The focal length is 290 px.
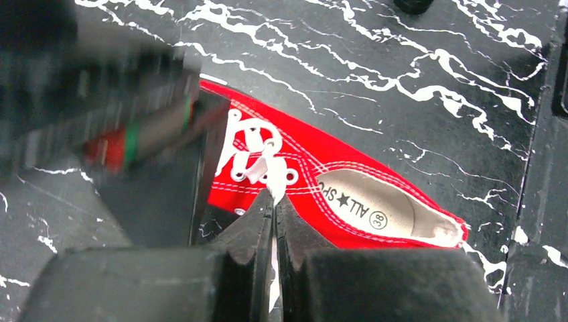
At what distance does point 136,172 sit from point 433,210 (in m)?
0.154

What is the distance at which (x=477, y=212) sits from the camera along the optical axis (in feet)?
0.776

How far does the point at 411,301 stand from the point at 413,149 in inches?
9.40

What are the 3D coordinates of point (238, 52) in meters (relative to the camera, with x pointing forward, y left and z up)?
(0.252, 0.035, 0.097)

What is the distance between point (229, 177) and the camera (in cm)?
17.5

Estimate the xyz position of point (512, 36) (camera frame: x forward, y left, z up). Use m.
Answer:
(0.289, -0.236, 0.129)

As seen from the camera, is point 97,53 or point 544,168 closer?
point 97,53

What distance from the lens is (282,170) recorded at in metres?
0.173

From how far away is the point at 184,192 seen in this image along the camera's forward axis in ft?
0.356

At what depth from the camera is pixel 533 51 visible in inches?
11.28

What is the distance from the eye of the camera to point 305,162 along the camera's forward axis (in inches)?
6.84

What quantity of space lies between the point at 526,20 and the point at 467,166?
18.5 centimetres

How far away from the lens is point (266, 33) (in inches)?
10.22

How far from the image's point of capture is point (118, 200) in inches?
4.61

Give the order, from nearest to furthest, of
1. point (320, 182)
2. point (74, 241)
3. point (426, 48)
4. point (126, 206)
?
point (126, 206), point (320, 182), point (74, 241), point (426, 48)

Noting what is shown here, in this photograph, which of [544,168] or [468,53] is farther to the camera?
[468,53]

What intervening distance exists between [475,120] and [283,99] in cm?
17.5

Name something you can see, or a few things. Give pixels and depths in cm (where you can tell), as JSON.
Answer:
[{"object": "shoe", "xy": [321, 161], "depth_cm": 17.4}, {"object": "white lace", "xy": [273, 176]}]
